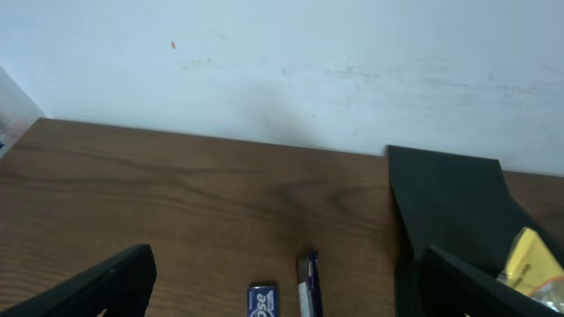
side shift to align with the dark blue mint box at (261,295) (metres): 0.028 to the left
gripper approach distance the dark blue mint box (metres): 0.178
Camera frame vertical offset sign from the tool axis for the dark blue mint box: down
